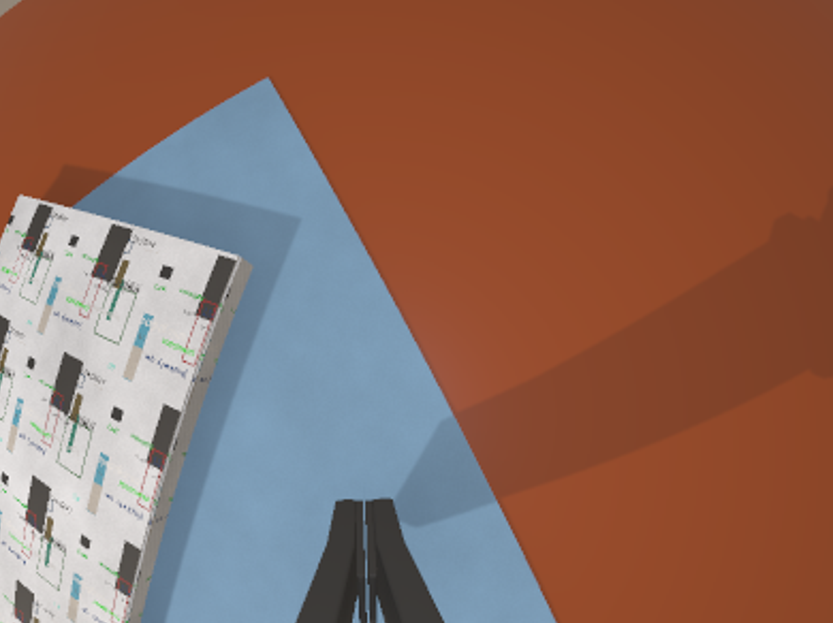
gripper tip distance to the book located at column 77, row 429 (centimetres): 12.3
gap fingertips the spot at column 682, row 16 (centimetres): 28.7
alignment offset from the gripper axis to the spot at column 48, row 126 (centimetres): left by 18.5 / up by 15.2
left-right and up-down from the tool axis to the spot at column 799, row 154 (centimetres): right by 21.4 / up by 14.2
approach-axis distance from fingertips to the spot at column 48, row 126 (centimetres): 13.8
